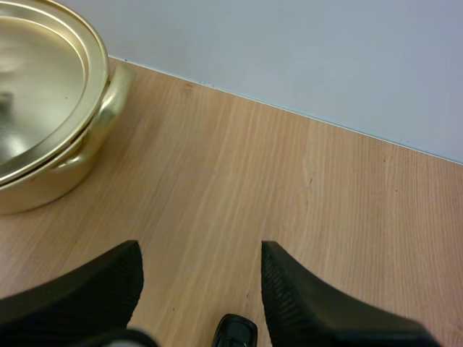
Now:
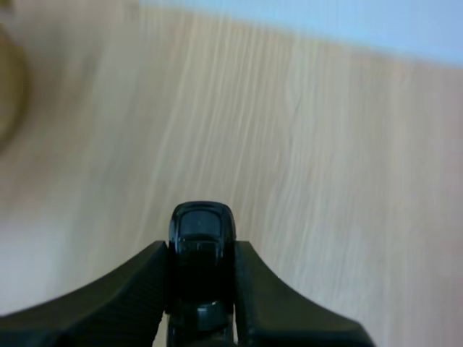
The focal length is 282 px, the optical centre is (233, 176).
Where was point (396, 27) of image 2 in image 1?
[387, 124]
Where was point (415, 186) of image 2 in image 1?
[407, 250]
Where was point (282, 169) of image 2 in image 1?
[299, 227]
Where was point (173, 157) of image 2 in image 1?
[212, 210]
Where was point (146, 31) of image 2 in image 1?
[196, 109]
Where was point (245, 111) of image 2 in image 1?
[271, 178]
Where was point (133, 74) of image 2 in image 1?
[184, 141]
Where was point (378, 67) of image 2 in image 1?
[375, 152]
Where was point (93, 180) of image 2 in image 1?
[145, 222]
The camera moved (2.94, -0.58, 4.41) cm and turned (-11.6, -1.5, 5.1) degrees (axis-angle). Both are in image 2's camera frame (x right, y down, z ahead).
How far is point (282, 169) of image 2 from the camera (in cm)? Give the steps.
Same point in image 1: (299, 227)
Lens distortion: small
Without the rotation = (299, 227) rotated by (11.6, 1.5, -5.1) degrees = (308, 163)
Shift in x = 308 - 282 = 26 px
Pixels from centre = 308 - 233 = 75 px
Depth = (focal length * move right - pixels from centre * move ahead) / shift = (282 * 2.94 - 75 * 4.41) / 26 = (829.08 - 330.75) / 26 = 498.33 / 26 = 19.2 cm
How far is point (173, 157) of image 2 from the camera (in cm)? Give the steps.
Same point in image 1: (212, 210)
Lens distortion: small
Without the rotation = (212, 210) rotated by (11.6, 1.5, -5.1) degrees = (220, 154)
Shift in x = 220 - 173 = 47 px
Pixels from centre = 220 - 233 = -13 px
Depth = (focal length * move right - pixels from centre * move ahead) / shift = (282 * 2.94 - (-13) * 4.41) / 47 = (829.08 - (-57.33)) / 47 = 886.41 / 47 = 18.9 cm
